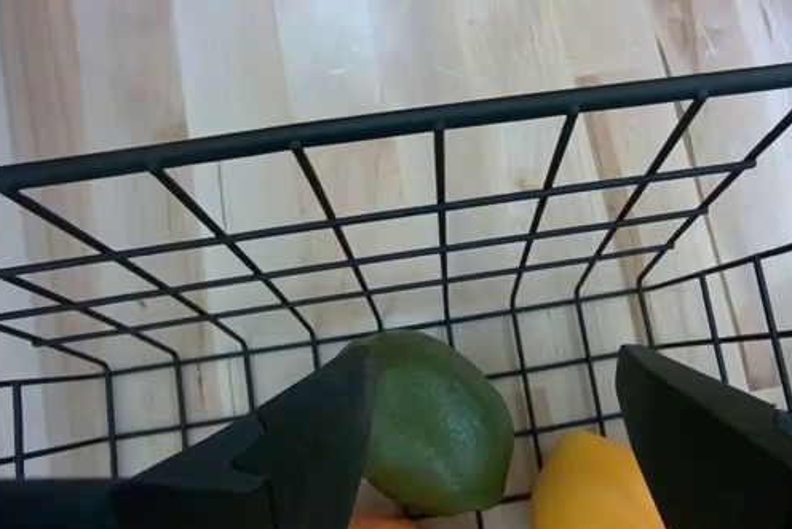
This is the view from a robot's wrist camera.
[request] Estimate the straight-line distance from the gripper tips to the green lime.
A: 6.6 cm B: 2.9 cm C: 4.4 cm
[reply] A
